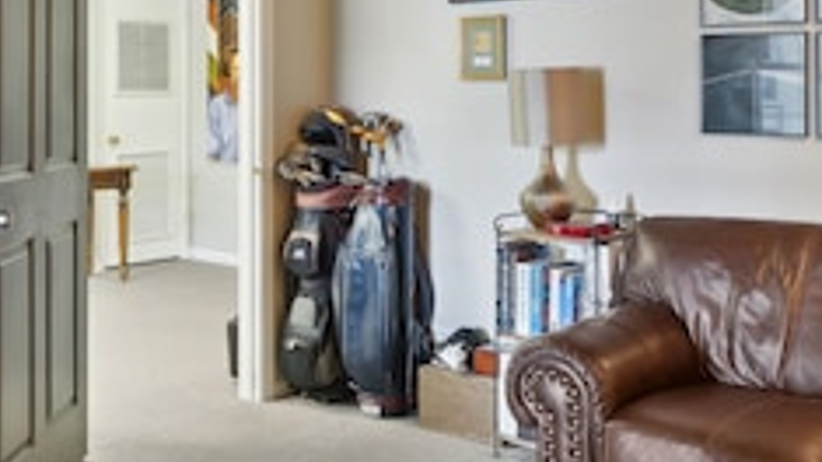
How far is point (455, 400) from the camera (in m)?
3.965
